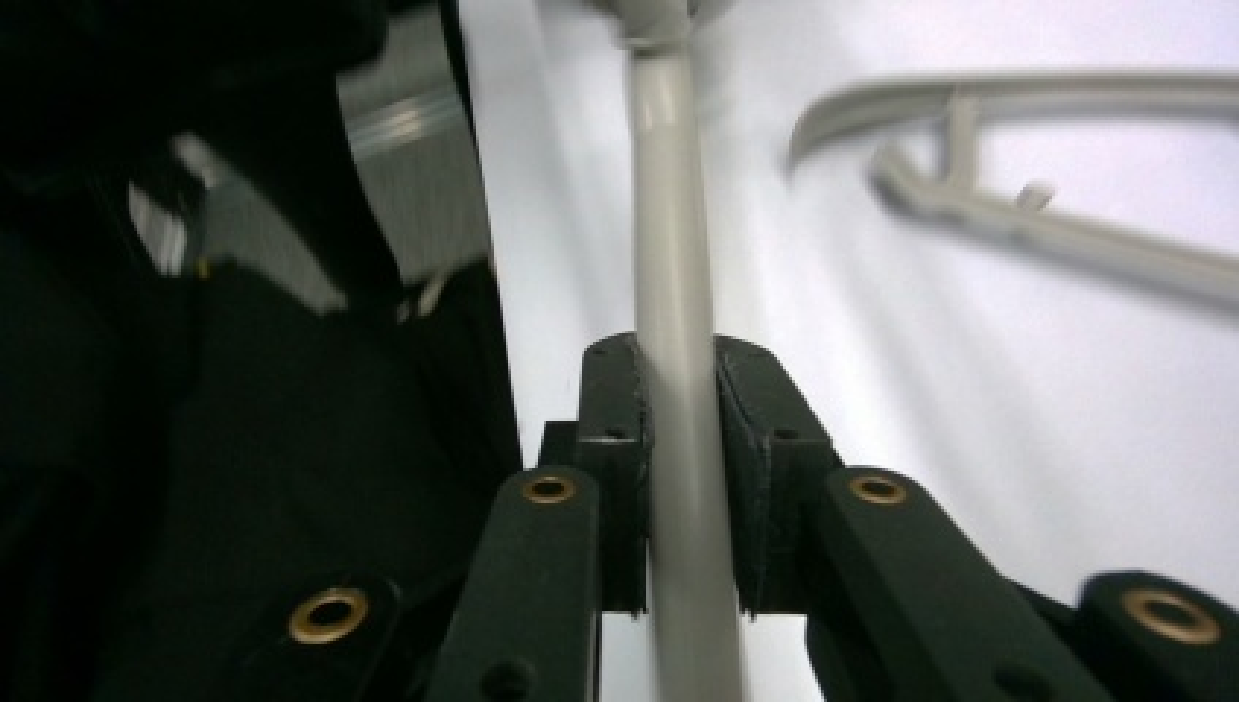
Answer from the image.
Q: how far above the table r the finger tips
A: ~11.5 centimetres
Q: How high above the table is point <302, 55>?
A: ~2.8 centimetres
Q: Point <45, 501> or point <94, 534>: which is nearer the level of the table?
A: point <94, 534>
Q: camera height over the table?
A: ~21.6 centimetres
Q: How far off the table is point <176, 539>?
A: ~0.0 centimetres
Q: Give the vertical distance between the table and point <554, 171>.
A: ~0.0 centimetres
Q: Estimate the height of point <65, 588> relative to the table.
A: ~2.6 centimetres
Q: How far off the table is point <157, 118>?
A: ~2.7 centimetres
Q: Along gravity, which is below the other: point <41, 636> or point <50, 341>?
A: point <41, 636>
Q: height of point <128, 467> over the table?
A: ~1.7 centimetres
